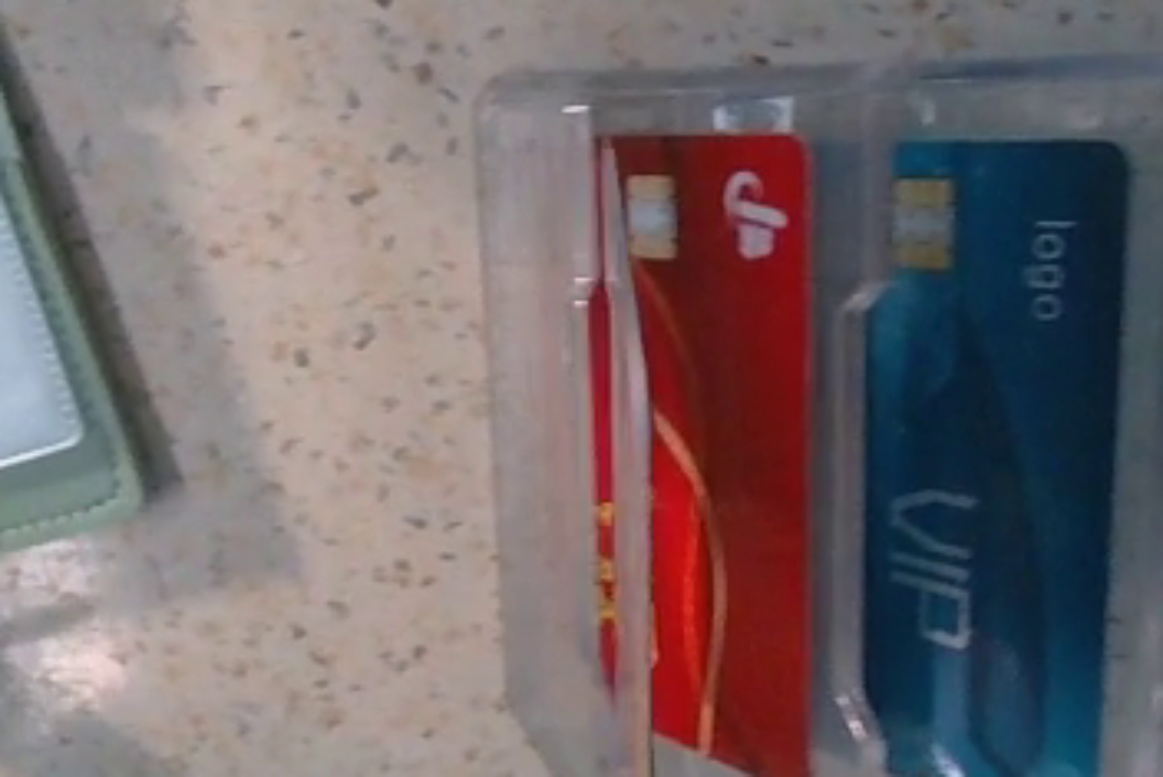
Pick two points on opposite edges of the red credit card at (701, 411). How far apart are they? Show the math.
Actual span ≈ 8.4 cm
Endpoints: (699, 136), (704, 751)
Apparent span = √((704 - 699)² + (751 - 136)²) = 615 px
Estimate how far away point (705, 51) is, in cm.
19.3
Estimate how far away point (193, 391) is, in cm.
20.7
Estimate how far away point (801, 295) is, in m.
0.154
